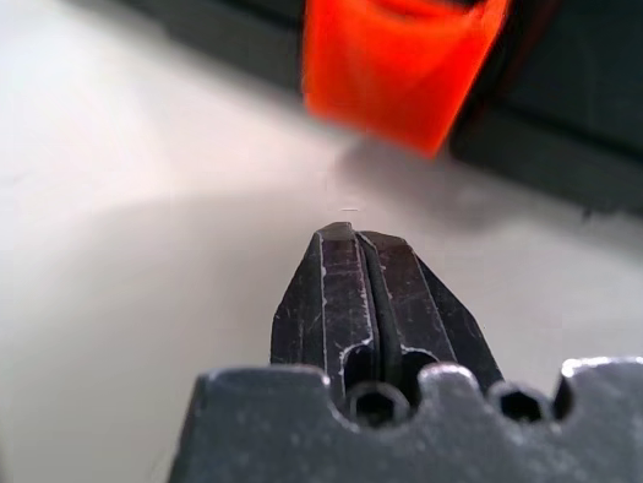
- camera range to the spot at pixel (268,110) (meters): 0.12
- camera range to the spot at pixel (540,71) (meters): 0.08
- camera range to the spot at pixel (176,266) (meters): 0.11
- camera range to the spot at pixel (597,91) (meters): 0.08
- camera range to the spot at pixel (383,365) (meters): 0.06
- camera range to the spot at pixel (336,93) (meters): 0.08
